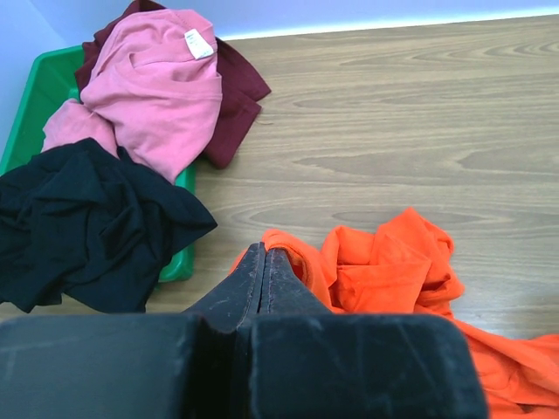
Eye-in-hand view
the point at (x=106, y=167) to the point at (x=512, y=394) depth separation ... 2 in
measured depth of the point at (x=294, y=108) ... 18 in
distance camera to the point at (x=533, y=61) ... 17 in
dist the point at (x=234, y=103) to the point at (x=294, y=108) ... 3 in
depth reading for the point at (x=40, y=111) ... 19 in
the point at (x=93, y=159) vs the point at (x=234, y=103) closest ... the point at (x=93, y=159)
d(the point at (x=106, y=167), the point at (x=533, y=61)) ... 21 in
